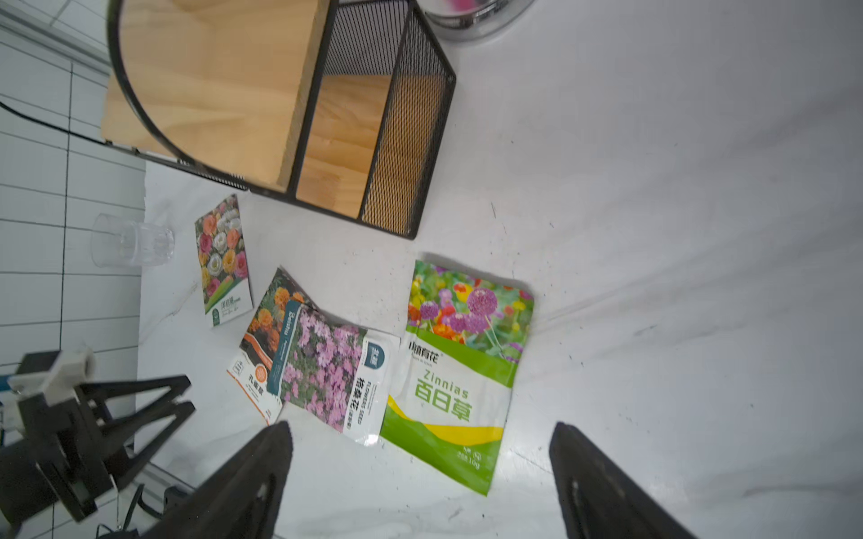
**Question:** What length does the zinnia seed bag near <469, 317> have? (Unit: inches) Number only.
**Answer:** 6.9

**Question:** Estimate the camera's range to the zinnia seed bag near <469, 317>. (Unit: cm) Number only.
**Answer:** 28.0

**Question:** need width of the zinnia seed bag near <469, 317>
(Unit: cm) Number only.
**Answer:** 11.7

